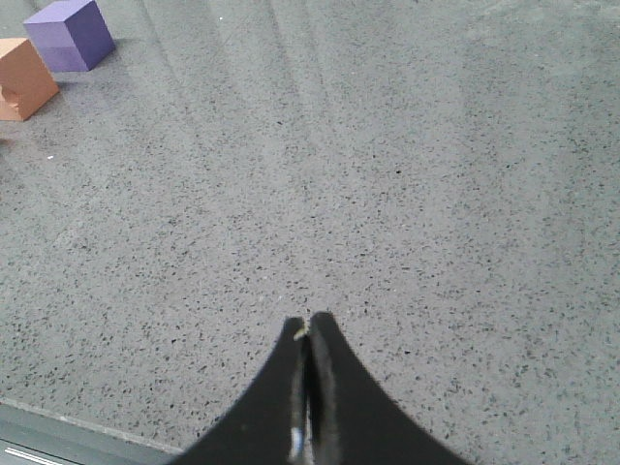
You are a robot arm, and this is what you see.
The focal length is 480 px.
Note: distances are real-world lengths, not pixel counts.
The estimated distance from pixel 287,249 to pixel 403,343 is 9.9 cm.
The camera is separated from pixel 255,17 by 59.6 cm.
From the viewpoint of this photo, pixel 245,35 is 56.5 cm away.
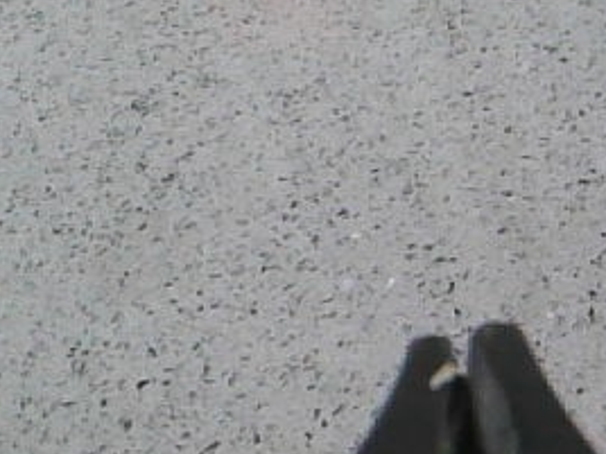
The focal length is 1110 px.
The estimated distance from pixel 435,199 to pixel 30,170 is 12.7 cm.
The camera is separated from pixel 435,199 by 29.9 cm.
From the viewpoint of this photo, pixel 591,265 is 27.2 cm away.
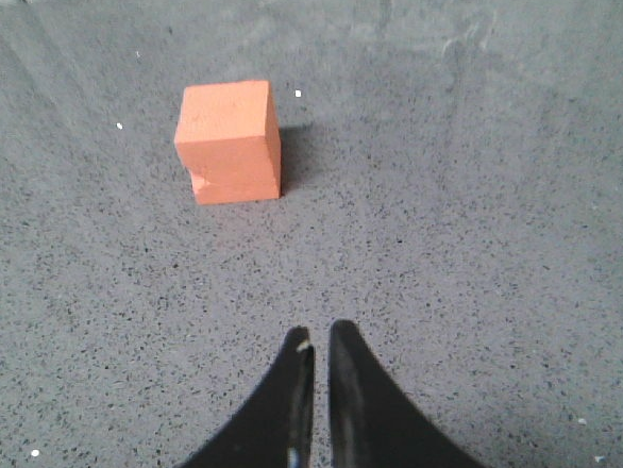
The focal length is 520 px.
The estimated distance from pixel 397,324 to pixel 247,87 is 19.0 cm.
The camera is separated from pixel 155,29 by 54.3 cm.
From the viewpoint of this photo, pixel 247,87 is 36.2 cm away.
